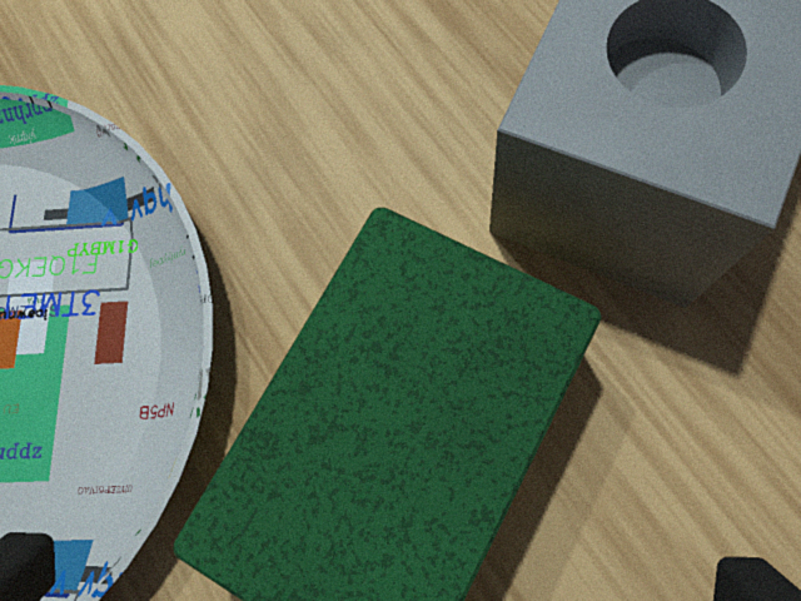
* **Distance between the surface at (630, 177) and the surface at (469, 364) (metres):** 0.059
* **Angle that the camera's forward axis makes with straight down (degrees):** 18
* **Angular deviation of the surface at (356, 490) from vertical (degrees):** 90
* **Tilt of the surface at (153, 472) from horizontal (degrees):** 35
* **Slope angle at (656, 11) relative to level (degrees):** 90
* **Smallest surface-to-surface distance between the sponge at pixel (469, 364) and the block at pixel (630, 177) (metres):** 0.020
